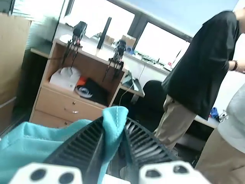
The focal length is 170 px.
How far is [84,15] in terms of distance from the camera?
222.5 centimetres

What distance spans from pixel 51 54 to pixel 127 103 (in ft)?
3.427

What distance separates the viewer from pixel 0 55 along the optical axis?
3.663ft

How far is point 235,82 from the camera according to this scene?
2549mm

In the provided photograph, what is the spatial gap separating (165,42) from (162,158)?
8.234 ft

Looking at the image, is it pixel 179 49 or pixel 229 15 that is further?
pixel 179 49

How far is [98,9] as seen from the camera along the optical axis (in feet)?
7.237

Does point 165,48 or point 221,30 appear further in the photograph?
point 165,48

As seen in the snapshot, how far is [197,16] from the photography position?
7.252ft

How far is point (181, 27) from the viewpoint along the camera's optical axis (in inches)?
88.91

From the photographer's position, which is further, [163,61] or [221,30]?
[163,61]

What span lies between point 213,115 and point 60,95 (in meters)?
2.037

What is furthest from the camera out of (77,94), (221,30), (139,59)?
(139,59)

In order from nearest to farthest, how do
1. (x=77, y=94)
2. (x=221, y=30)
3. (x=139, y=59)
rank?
(x=221, y=30) < (x=77, y=94) < (x=139, y=59)

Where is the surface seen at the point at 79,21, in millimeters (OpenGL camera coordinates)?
(-355, 532, -1310)

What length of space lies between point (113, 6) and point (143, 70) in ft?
2.933

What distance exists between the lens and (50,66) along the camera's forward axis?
131.6 cm

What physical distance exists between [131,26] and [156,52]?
20.03 inches

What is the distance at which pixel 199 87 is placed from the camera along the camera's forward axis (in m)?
1.179

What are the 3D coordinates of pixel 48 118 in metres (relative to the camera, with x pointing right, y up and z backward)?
(-0.626, -0.209, -1.386)

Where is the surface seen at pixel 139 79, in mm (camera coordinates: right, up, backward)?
(172, 164, -2316)

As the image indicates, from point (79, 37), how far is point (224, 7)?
1.942m

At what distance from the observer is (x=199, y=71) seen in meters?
1.152
